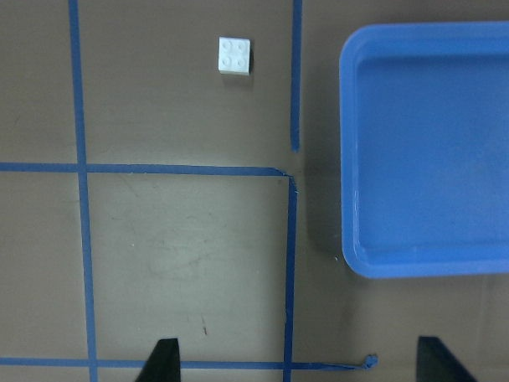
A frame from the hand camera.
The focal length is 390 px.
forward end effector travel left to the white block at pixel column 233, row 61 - 275 millimetres
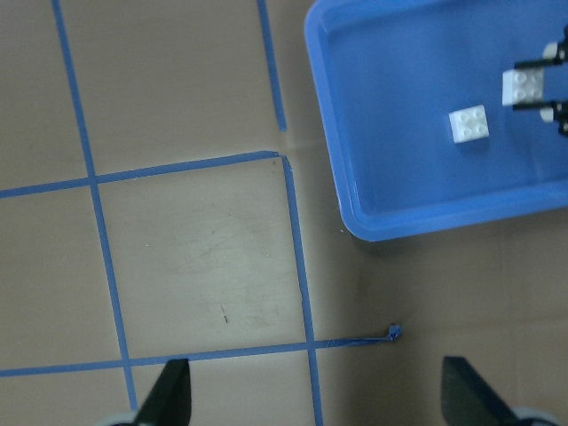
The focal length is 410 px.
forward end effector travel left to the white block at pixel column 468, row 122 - 304 millimetres
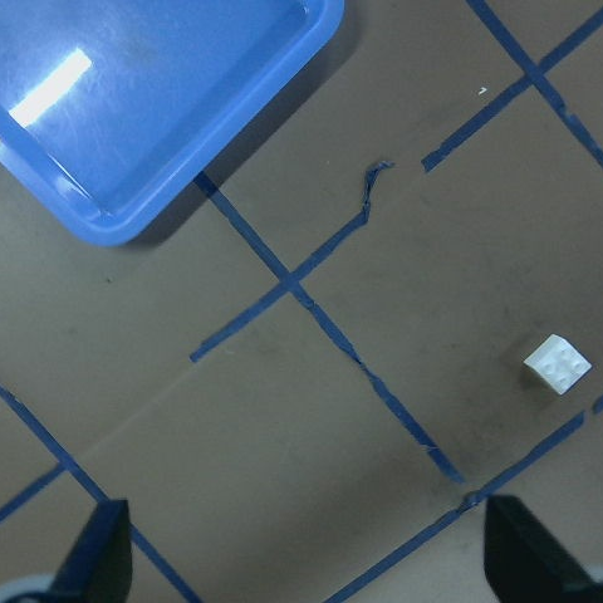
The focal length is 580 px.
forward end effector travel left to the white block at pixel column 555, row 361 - 280 millimetres
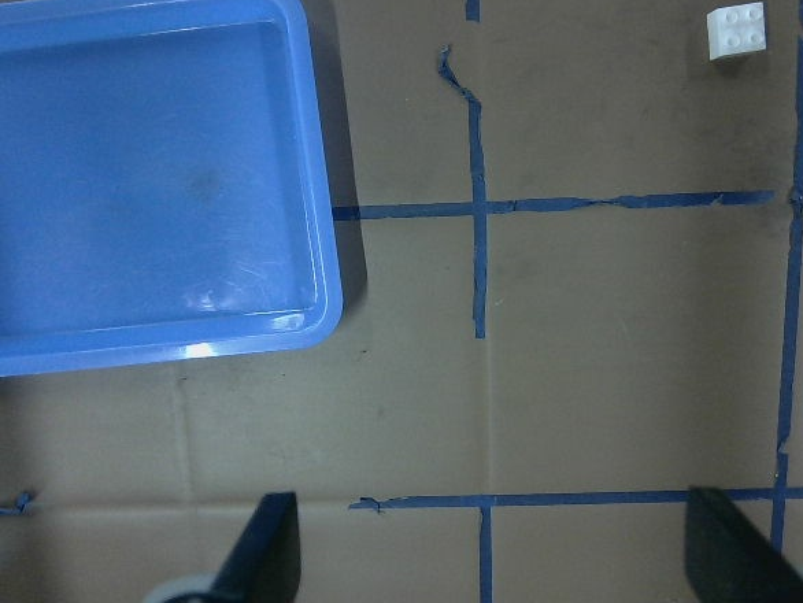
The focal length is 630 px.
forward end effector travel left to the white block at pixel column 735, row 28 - 291 millimetres
